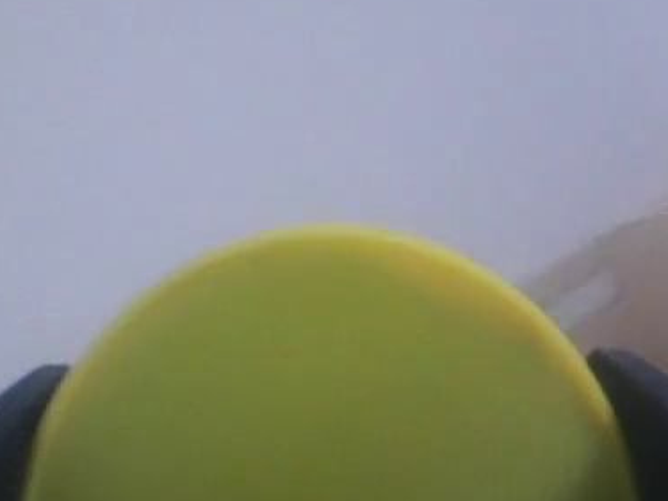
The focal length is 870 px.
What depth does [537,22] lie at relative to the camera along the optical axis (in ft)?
1.511

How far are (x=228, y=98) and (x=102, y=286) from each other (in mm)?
112

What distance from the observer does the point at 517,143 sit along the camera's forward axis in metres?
0.501

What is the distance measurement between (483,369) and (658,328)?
1.650ft

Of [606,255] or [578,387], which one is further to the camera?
[606,255]

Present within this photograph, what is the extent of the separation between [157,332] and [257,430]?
0.63 inches

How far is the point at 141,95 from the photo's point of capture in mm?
390

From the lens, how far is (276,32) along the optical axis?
1.320ft

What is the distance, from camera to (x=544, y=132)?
0.506 metres

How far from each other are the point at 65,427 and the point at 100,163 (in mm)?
315

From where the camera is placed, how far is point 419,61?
0.443 meters

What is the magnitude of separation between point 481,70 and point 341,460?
0.388 m

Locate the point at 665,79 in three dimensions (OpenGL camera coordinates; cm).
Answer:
(19.6, 10.1, -52.0)

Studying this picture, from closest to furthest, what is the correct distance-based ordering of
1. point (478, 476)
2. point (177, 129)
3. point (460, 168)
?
point (478, 476), point (177, 129), point (460, 168)

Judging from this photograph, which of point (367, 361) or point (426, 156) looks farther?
point (426, 156)

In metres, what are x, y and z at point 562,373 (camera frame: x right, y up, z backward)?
(0.027, -0.014, -0.104)

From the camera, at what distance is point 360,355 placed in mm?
103

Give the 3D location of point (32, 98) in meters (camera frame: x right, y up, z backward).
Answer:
(-0.128, 0.065, -0.372)

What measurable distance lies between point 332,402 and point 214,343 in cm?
1.5

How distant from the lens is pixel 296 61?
1.360 feet

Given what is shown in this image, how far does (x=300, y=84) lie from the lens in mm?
422

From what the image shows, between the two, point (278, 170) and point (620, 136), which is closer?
point (278, 170)

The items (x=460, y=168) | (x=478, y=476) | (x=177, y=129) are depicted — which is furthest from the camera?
(x=460, y=168)
